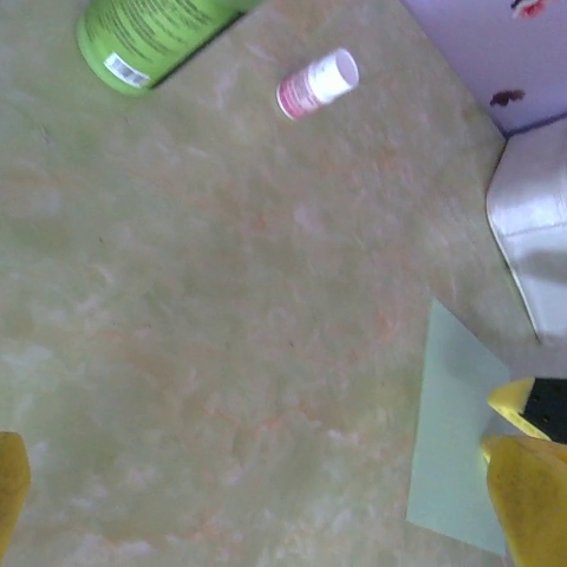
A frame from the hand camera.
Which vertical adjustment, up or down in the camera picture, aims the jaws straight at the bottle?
up
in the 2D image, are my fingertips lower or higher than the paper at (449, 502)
higher
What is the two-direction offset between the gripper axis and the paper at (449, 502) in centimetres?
right by 16.9 cm / down by 29.3 cm
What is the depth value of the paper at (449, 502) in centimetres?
40.4 cm
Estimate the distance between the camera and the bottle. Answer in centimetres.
20.4 cm
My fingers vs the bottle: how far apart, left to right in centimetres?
left by 5.6 cm
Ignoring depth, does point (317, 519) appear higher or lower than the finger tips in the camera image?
lower
